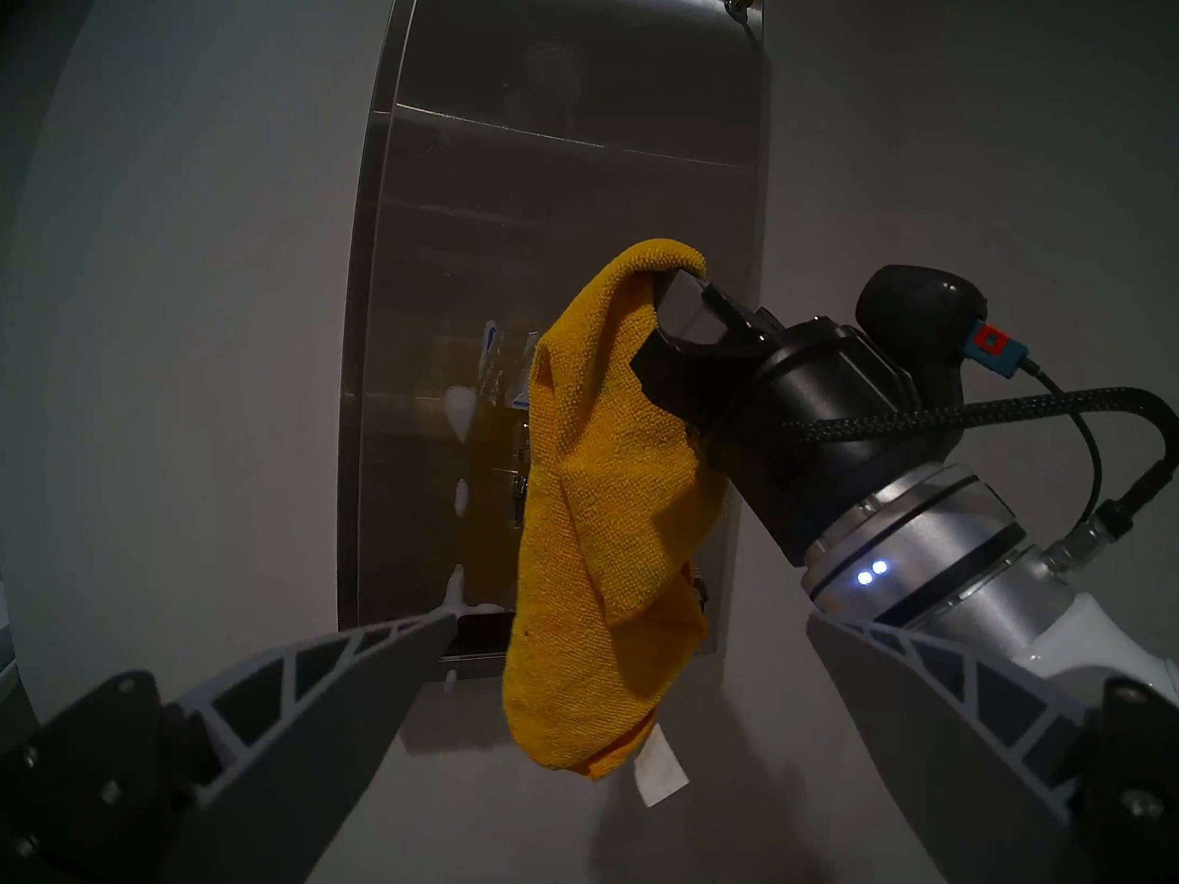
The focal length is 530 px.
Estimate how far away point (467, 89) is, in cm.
34.9
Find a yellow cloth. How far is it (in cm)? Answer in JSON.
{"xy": [623, 500], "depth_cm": 23.3}
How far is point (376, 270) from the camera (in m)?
0.344
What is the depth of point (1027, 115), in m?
0.464
